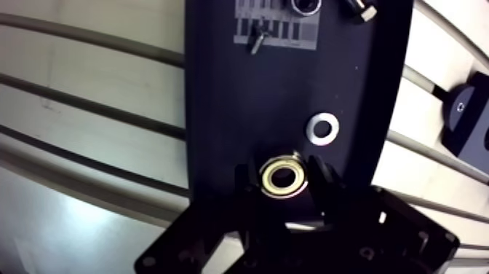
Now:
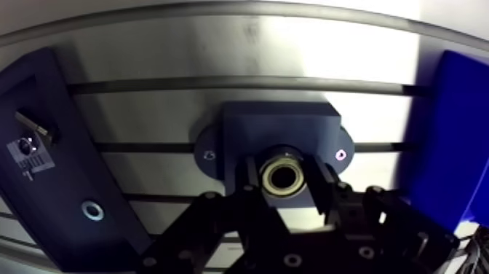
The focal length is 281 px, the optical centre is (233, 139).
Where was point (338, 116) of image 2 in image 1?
out of view
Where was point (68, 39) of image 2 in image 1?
out of view
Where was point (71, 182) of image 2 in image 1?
[320, 81]
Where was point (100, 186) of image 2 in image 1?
[383, 97]
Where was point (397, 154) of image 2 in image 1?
out of view
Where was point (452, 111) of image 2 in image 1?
out of view
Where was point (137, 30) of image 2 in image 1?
out of view
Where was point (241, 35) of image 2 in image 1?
out of view
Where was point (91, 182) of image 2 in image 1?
[391, 87]
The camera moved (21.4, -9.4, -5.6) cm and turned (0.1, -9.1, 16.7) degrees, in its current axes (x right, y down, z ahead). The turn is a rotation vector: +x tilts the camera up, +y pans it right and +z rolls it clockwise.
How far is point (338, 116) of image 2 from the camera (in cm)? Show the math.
Match in image 1: out of view, so can't triangulate
Depth by eye ~ 16.8 cm
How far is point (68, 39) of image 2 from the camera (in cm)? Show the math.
Match in image 1: out of view, so can't triangulate
Depth by eye ~ 16.7 cm
